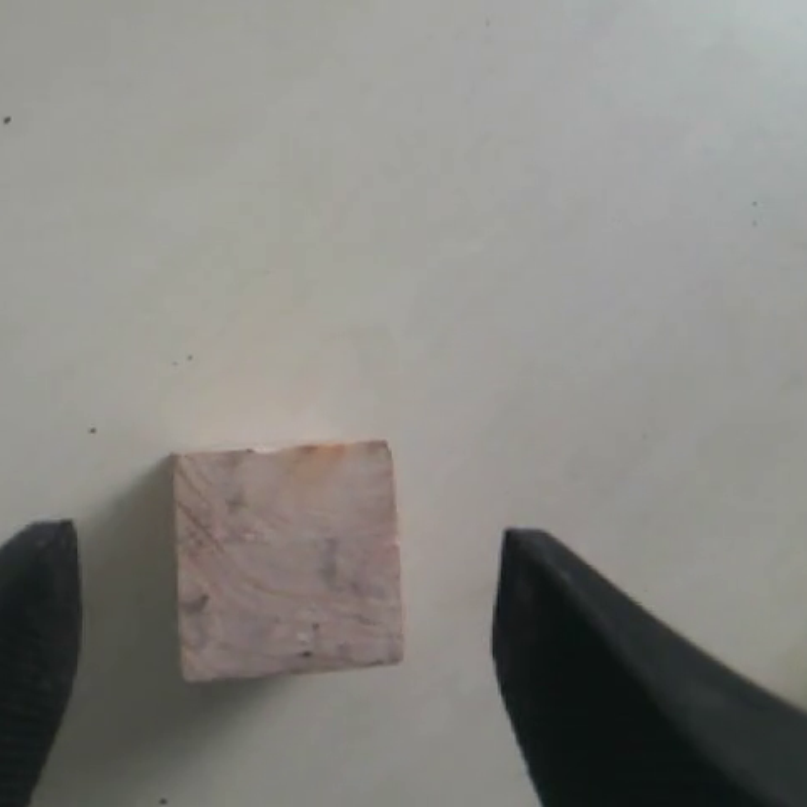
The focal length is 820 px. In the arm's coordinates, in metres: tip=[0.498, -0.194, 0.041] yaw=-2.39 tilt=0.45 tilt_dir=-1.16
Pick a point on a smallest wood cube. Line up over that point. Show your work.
Smallest wood cube: at (286, 533)
Where the gripper would land: (278, 559)
Offset right in the picture ~ 0.001 m
Offset up in the picture ~ 0.004 m
Picture right, in the arm's axes = (cos(yaw), sin(yaw)) = (cos(-2.39), sin(-2.39)) = (-0.731, -0.683)
Picture up, in the arm's axes = (-sin(yaw), cos(yaw)) = (0.683, -0.731)
Move = offset right * picture right + offset up * picture up = 0.001 * (-0.731, -0.683) + 0.004 * (0.683, -0.731) = (0.002, -0.004) m
Goal = tip + move = (0.498, -0.194) + (0.002, -0.004) = (0.500, -0.198) m
Distance to move = sqrt(0.002**2 + (-0.004)**2) = 0.004 m
Lined up before moving (within 0.02 m)? 0.004 < 0.02, so yes
